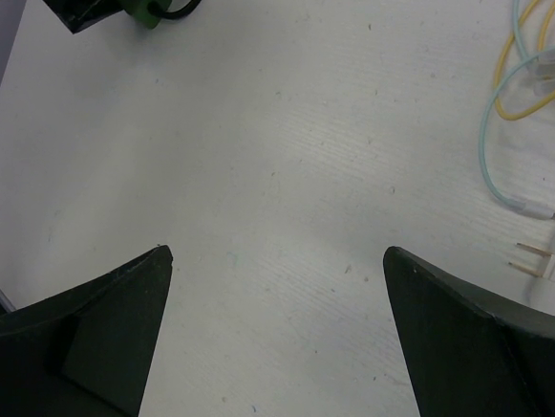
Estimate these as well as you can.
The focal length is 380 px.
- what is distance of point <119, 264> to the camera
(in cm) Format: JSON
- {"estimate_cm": 41}
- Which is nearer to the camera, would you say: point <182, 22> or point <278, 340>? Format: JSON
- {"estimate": "point <278, 340>"}
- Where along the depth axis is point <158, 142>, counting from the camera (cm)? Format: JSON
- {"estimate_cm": 39}
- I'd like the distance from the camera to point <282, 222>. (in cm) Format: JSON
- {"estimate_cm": 31}
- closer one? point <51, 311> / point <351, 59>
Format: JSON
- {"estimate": "point <51, 311>"}
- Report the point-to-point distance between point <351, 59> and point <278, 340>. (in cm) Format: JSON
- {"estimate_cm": 23}
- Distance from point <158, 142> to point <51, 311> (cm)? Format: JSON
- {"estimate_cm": 33}
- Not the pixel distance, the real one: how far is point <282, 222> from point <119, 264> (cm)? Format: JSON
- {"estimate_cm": 21}
